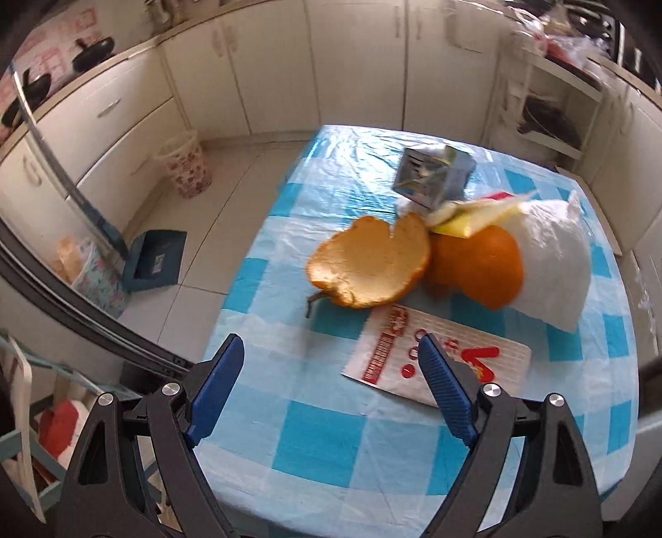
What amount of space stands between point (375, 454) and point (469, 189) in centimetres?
30.1

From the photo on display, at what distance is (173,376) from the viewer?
54.2 centimetres

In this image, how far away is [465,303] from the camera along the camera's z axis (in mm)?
198

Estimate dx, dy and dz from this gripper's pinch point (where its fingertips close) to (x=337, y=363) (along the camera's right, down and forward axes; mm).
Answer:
(6, 35, 50)

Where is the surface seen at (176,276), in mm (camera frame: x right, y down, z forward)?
(-526, 26, 769)

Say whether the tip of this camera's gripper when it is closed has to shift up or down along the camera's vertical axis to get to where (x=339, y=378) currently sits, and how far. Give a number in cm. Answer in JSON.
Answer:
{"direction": "down", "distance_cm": 4.5}

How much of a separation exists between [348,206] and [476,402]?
0.765 ft

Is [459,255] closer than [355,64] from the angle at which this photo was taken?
Yes

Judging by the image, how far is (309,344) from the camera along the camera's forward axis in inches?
7.49

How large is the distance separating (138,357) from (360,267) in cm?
51.0

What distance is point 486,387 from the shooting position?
68mm

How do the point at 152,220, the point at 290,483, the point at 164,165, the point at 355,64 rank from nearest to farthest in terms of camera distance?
the point at 290,483
the point at 355,64
the point at 164,165
the point at 152,220

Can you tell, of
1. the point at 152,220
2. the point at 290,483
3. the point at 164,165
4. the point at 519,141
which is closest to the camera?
the point at 290,483

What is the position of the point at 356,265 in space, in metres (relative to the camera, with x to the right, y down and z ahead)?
(0.021, -0.003, 0.197)

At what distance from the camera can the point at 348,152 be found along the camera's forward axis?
0.325 meters

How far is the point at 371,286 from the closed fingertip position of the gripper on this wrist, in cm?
6.7

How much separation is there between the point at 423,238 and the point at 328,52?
3.169 feet

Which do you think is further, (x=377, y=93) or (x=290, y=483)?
(x=377, y=93)

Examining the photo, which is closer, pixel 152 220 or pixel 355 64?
pixel 355 64

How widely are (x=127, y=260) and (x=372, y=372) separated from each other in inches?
38.06

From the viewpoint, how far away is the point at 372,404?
0.162 meters

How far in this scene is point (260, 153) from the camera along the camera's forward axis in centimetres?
112.2

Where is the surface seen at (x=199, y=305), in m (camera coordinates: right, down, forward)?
(-0.398, 0.111, 0.707)

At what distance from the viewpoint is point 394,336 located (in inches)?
7.36

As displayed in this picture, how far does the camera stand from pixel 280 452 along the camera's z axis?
0.473 feet

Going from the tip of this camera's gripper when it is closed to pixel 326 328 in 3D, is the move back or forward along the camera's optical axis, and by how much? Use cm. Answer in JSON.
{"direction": "forward", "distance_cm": 6.6}

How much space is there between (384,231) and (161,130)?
127.5cm
